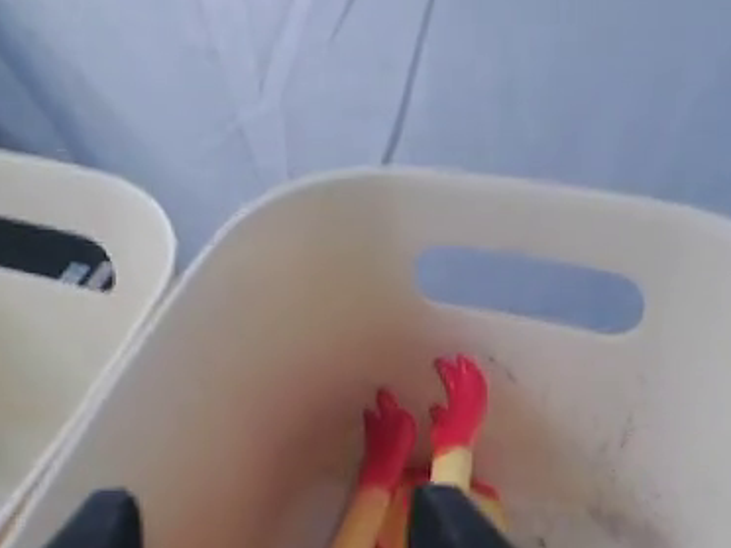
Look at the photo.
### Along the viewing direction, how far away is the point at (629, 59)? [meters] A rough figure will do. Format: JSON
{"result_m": 0.42}

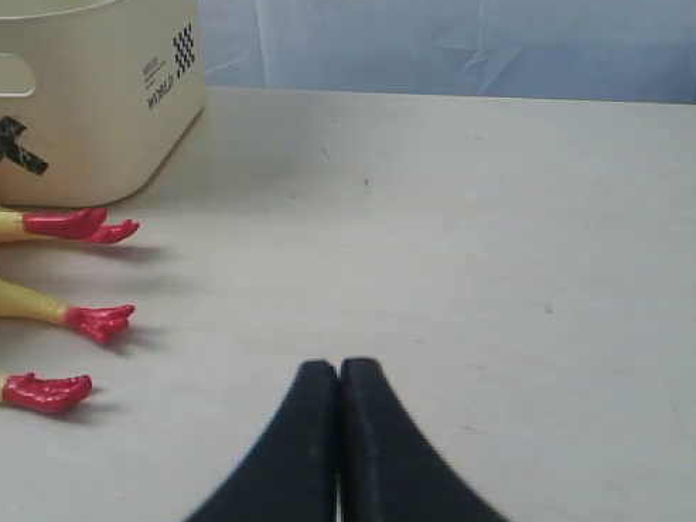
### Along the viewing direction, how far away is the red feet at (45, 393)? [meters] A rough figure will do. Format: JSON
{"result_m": 0.34}

